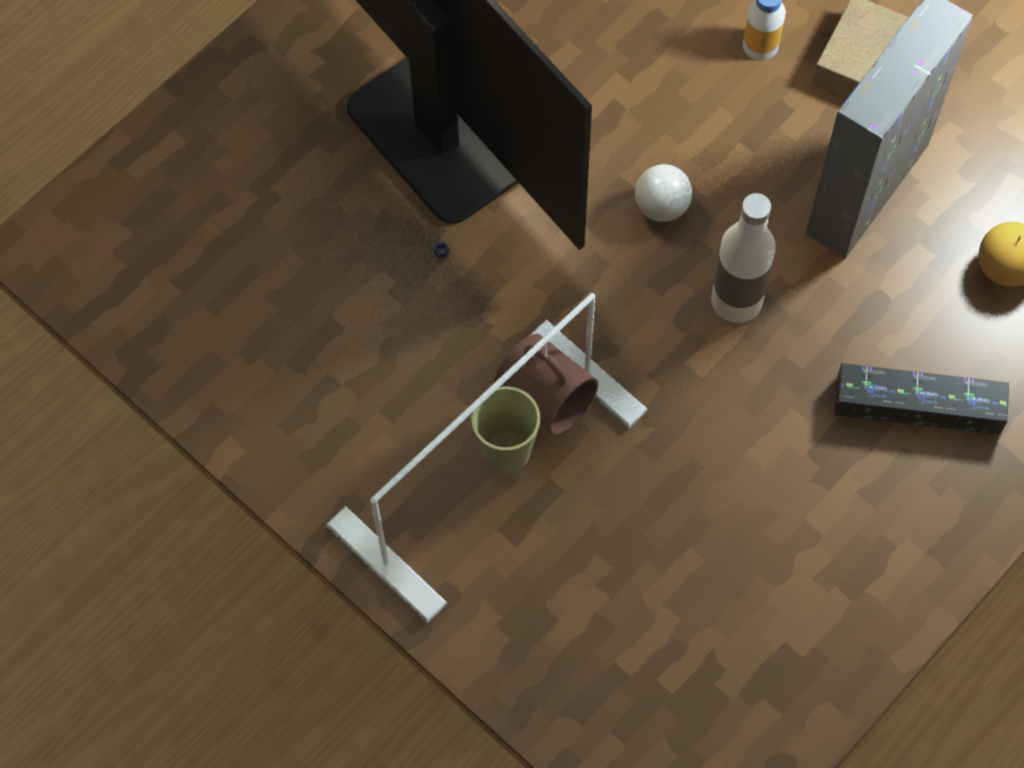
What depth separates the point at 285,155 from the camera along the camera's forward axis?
2535mm

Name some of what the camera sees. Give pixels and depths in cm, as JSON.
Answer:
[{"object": "box", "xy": [921, 398], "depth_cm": 236.0}, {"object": "ball", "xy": [663, 193], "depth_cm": 244.0}]

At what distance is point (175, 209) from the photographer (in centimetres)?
250.7

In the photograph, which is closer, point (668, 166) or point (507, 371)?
point (507, 371)

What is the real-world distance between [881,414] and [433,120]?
0.62 metres

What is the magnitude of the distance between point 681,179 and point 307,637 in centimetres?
112.7

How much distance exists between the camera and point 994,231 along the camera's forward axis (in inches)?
95.35

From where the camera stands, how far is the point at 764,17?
250.6cm

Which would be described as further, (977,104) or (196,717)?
(196,717)

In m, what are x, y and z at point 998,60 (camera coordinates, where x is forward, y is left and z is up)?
(2.580, -0.596, 0.396)

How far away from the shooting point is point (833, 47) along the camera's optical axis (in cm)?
253.6

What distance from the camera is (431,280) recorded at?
2.47m

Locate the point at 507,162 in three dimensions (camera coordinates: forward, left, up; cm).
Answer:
(242.3, 0.5, 25.5)

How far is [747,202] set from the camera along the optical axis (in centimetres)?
224.4

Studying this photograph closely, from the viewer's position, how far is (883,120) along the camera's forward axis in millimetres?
2224

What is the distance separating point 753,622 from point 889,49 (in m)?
0.64

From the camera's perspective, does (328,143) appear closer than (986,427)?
No

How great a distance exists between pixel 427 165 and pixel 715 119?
1.161ft
